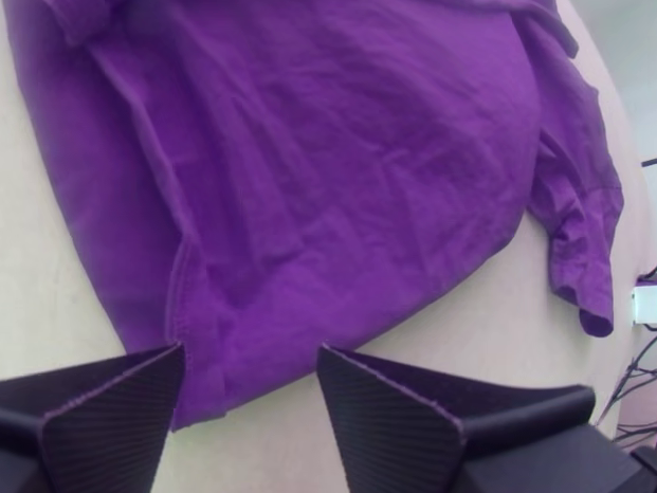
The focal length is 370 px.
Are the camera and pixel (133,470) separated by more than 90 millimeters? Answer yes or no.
No
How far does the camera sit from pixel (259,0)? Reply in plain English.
Pixel (259,0) has a depth from the camera of 148 millimeters.
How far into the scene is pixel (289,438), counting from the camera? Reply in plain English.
Seen from the camera, pixel (289,438) lies at a depth of 151 millimeters.
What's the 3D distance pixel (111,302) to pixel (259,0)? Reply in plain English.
The actual distance between pixel (111,302) and pixel (259,0) is close to 155 millimeters.
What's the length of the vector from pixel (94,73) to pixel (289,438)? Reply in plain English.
The segment joining pixel (94,73) and pixel (289,438) has a length of 187 millimeters.
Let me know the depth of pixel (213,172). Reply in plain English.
From the lens, pixel (213,172) is about 135 millimeters away.
